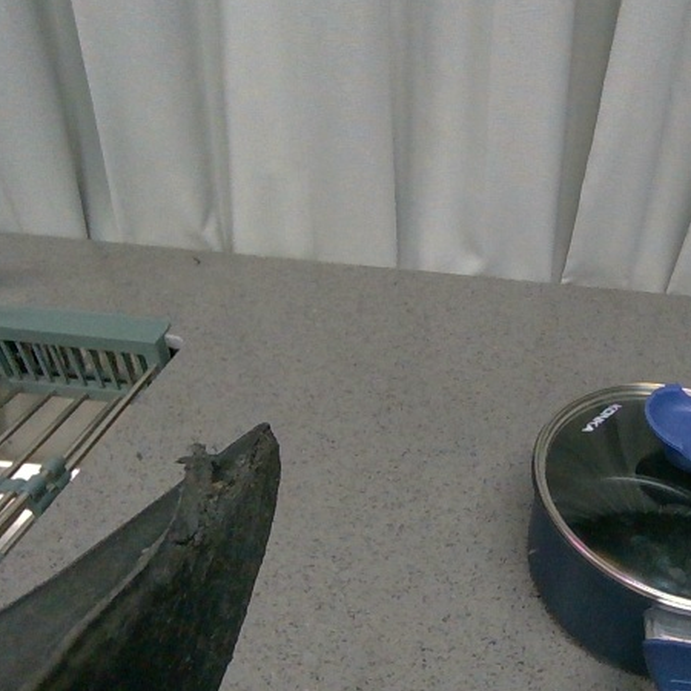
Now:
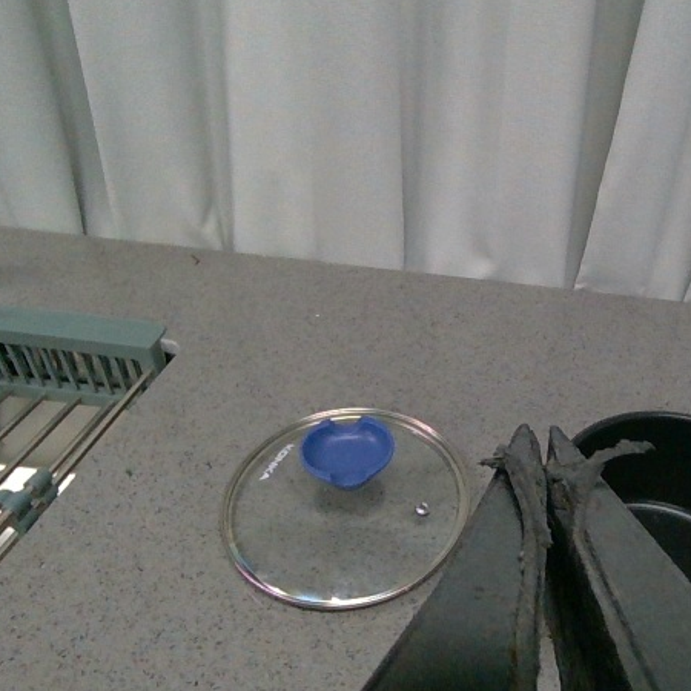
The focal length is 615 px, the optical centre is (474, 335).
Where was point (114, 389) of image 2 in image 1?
[120, 384]
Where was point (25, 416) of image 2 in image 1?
[34, 413]
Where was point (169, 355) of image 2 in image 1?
[173, 350]
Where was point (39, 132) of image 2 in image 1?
[44, 140]
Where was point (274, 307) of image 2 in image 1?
[273, 304]
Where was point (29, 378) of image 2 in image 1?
[39, 375]
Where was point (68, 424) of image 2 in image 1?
[75, 419]
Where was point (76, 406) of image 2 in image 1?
[83, 401]
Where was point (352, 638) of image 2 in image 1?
[353, 600]
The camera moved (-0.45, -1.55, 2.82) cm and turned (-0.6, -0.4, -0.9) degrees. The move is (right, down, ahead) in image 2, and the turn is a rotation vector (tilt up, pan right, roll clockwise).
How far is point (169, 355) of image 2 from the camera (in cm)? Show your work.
In image 1: (173, 350)
Lens distortion: small
With the camera's turn undone = (173, 350) rotated by (0.6, 0.4, 0.9) degrees = (178, 339)
Parallax in y = 339 − 355 = -16 px
Pixels from centre = 339 − 335 = 4 px
Depth = (focal length × move down − pixels from centre × move ahead) ÷ parallax = (615 × (-1.55) − 4 × 2.82) ÷ (-16) = (-953.25 − 11.28) ÷ (-16) = -964.53 ÷ (-16) = 60.3 cm
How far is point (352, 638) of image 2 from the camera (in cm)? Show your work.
In image 1: (353, 600)
Lens distortion: small
With the camera's turn undone = (353, 600) rotated by (0.6, 0.4, 0.9) degrees = (354, 590)
Parallax in y = 590 − 638 = -48 px
Pixels from centre = 590 − 335 = 255 px
Depth = (focal length × move down − pixels from centre × move ahead) ÷ parallax = (615 × (-1.55) − 255 × 2.82) ÷ (-48) = (-953.25 − 719.1) ÷ (-48) = -1672.35 ÷ (-48) = 34.8 cm
